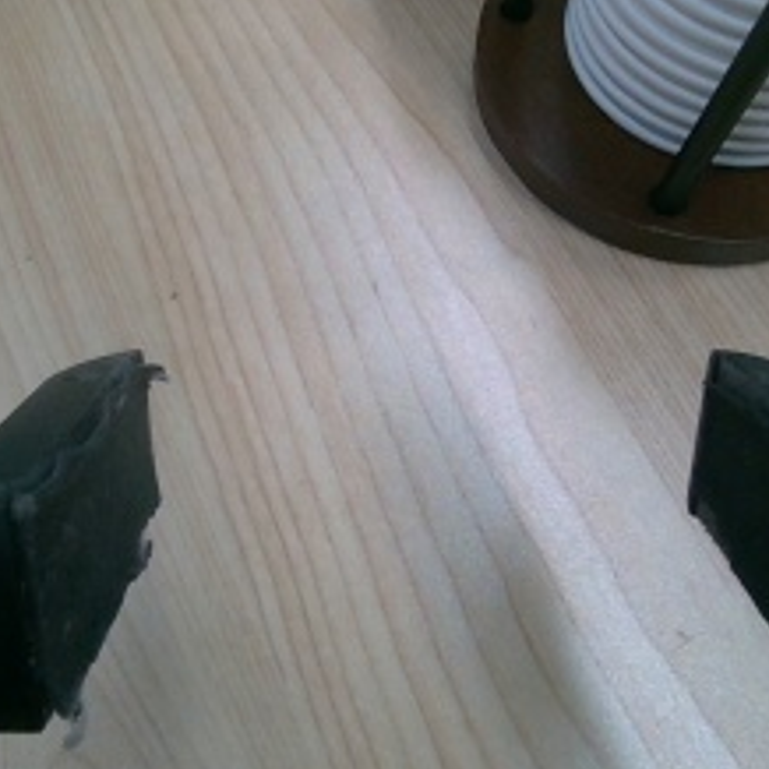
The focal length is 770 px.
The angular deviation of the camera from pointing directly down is 20 deg.
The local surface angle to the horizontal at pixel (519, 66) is 3 deg.
